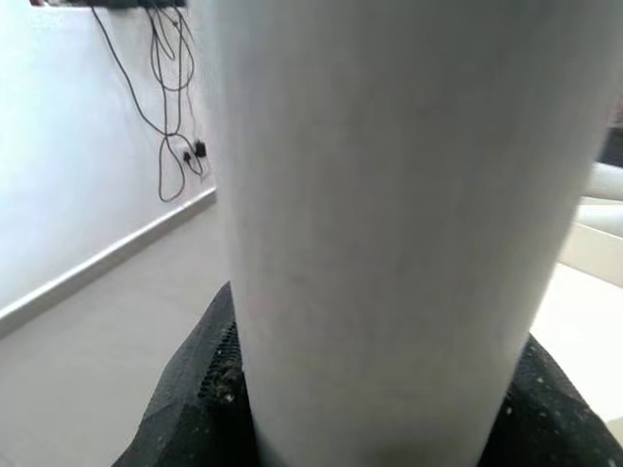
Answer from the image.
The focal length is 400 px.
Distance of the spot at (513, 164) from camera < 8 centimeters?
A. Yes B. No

A.

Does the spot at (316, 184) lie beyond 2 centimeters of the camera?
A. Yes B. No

A.

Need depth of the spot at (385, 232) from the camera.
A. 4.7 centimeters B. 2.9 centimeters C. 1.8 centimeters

A.

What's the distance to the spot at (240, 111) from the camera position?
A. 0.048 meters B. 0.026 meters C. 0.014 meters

A.

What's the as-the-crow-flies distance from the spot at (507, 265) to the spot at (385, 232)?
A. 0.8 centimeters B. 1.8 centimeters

B.

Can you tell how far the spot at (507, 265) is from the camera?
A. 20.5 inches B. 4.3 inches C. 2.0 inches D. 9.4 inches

C.

